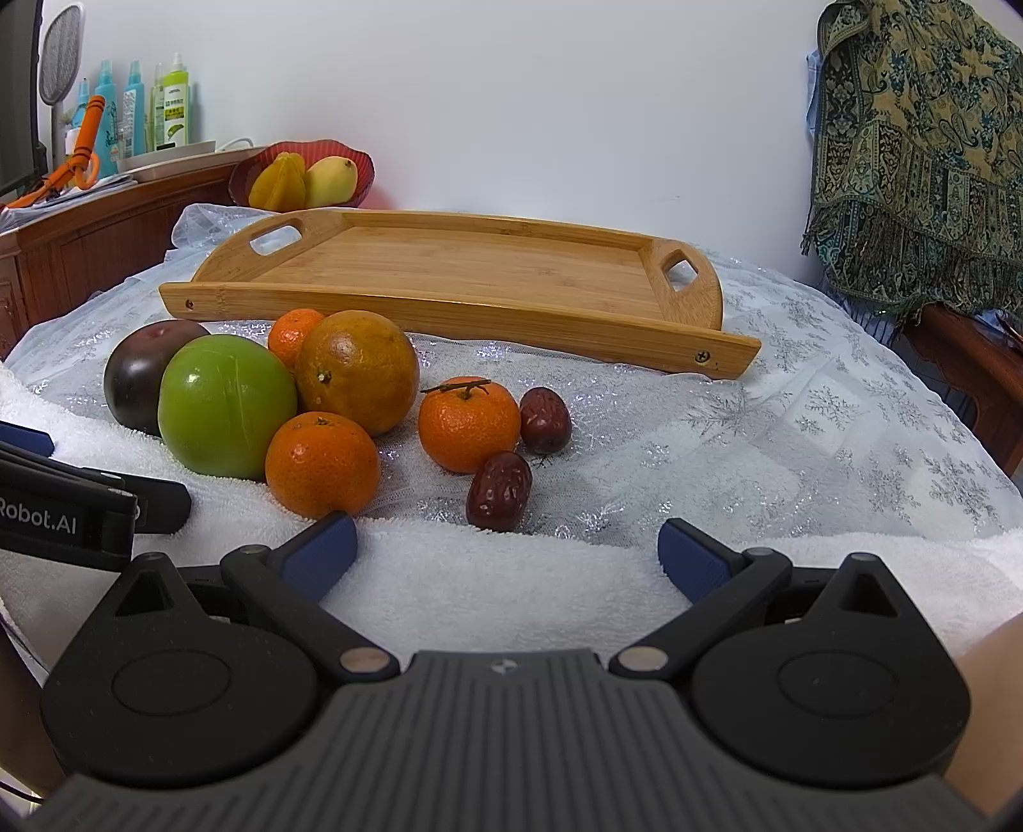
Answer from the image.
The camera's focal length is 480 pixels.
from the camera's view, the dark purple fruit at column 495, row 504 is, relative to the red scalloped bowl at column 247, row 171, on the right.
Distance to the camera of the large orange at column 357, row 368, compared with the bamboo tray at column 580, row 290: closer.
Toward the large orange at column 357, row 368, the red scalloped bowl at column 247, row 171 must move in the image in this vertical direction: down.
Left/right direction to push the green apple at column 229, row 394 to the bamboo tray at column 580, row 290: right.
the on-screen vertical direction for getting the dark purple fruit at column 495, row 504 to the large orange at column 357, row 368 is up
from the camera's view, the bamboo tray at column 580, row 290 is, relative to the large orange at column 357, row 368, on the right.
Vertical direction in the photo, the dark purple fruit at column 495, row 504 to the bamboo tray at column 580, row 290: up.
